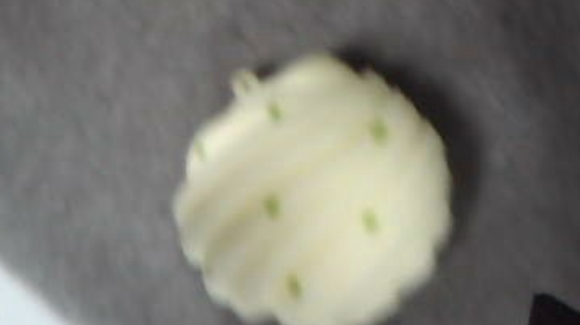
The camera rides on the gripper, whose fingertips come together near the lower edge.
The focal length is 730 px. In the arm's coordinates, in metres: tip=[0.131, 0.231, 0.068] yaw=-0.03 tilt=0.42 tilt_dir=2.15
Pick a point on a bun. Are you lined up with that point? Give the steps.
Bun: at (314, 194)
Going straight down, the gripper lands at: (291, 292)
Gap right in the picture ~ 0.004 m
Gap up in the picture ~ 0.019 m
Picture right, in the arm's axes = (cos(yaw), sin(yaw)) = (cos(-0.03), sin(-0.03)) = (1.000, -0.030)
Picture up, in the arm's axes = (-sin(yaw), cos(yaw)) = (0.030, 1.000)
Move = gap right * picture right + gap up * picture up = 0.004 * (1.000, -0.030) + 0.019 * (0.030, 1.000) = (0.005, 0.019) m
Goal = tip + move = (0.131, 0.231) + (0.005, 0.019) = (0.136, 0.250) m
Length of the move = sqrt(0.005**2 + 0.019**2) = 0.01965 m
Lined up (within 0.02 m)? 0.01965 < 0.02, so yes
